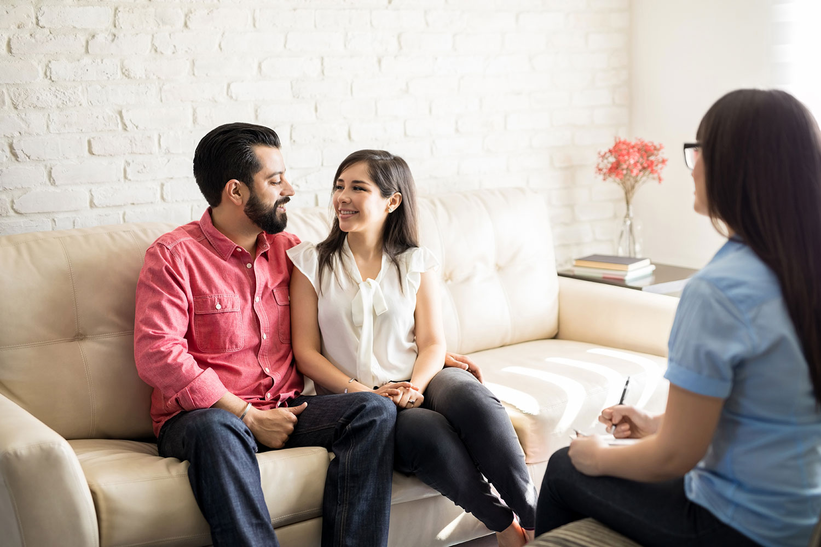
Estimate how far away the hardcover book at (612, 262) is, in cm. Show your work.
Edge pixels: (575, 259), (649, 265)
Real size ≈ 27.7 cm
Size in the image = √((649 − 575)² + (265 − 259)²) = 74 px
Focal length ≈ 740 px
Depth = focal length × real size / size in the image = 740 × 27.7 / 74 = 277.0 cm
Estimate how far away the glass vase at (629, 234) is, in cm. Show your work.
Edge pixels: (629, 204), (629, 257)
Real size ≈ 21.5 cm
Size in the image = 257 − 204 = 53 px
Depth = focal length × real size / size in the image = 740 × 21.5 / 53 = 300.2 cm
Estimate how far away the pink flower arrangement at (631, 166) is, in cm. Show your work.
Edge pixels: (618, 184), (661, 144)
Real size ≈ 23.6 cm
Size in the image = √((661 − 618)² + (184 − 144)²) = 59 px
Depth = focal length × real size / size in the image = 740 × 23.6 / 59 = 296.0 cm
